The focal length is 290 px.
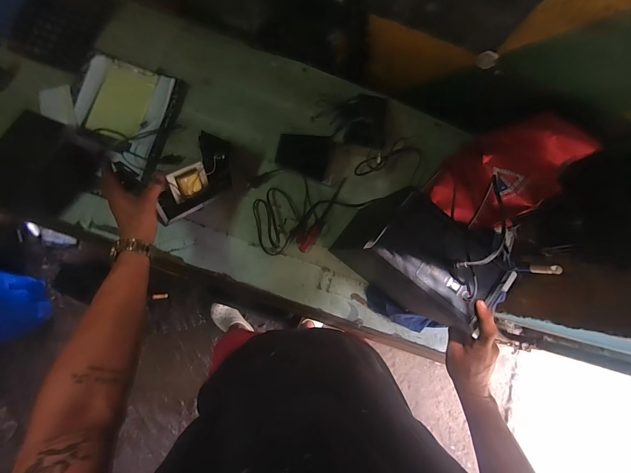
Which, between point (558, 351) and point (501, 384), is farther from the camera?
point (501, 384)

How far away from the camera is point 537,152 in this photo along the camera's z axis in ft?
2.049

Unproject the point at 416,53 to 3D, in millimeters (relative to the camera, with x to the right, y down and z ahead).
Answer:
(218, -398, 632)

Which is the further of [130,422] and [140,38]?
[130,422]

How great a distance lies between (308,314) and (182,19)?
0.773 meters

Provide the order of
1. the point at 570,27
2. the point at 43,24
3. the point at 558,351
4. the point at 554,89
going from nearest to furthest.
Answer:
the point at 570,27 < the point at 554,89 < the point at 43,24 < the point at 558,351

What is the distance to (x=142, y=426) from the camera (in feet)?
4.287

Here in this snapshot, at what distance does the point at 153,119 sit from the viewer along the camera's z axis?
2.116ft

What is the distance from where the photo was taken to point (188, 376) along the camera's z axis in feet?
4.434

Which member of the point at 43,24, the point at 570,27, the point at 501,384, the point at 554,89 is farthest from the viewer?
the point at 501,384

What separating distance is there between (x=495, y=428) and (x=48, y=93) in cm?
104.7

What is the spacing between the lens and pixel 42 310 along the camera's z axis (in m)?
1.318

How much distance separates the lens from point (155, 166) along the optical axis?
0.645 meters

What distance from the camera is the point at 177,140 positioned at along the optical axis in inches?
25.99

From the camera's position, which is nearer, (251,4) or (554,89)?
(554,89)

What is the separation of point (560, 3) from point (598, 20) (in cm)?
6.0

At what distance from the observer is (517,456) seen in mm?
399

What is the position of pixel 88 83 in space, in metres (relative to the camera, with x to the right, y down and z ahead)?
(-0.497, -0.334, 0.638)

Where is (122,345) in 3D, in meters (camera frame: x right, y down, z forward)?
(-0.251, 0.141, 0.377)

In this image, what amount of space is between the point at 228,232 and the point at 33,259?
1.271m

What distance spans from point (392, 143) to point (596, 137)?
408 millimetres

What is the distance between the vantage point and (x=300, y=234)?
67.2cm

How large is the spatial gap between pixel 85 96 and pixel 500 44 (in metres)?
0.857
